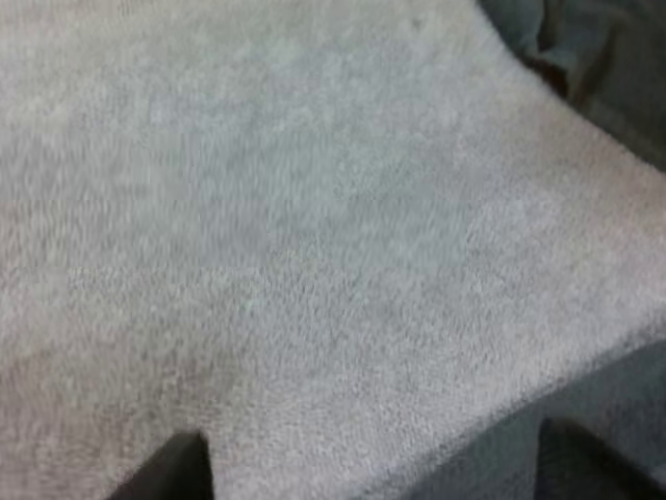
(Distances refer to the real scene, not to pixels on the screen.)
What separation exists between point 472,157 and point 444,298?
0.235 feet

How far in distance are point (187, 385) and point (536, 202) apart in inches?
7.00

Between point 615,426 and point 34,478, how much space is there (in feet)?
0.728

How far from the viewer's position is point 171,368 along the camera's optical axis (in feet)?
0.719

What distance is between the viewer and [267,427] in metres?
0.223

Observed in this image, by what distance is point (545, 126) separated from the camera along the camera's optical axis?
12.39 inches

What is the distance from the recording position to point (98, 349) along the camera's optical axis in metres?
0.213

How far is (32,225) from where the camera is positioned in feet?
0.713

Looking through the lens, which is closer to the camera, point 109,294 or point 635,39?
point 109,294

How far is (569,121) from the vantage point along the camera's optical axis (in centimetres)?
32.2

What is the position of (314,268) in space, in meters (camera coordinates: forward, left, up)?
(0.249, 0.012, -0.003)

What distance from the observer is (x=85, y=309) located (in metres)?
0.215

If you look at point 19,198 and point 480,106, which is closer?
point 19,198

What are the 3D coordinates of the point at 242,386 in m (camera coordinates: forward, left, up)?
(0.225, 0.037, -0.045)

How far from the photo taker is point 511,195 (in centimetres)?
29.4

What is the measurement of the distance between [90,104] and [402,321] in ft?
0.475

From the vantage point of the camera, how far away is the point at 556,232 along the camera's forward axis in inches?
11.63

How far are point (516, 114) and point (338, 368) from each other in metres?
0.158

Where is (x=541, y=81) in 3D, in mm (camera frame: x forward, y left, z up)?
(323, -99, 91)

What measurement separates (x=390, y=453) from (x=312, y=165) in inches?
4.65

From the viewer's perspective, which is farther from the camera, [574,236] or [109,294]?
[574,236]
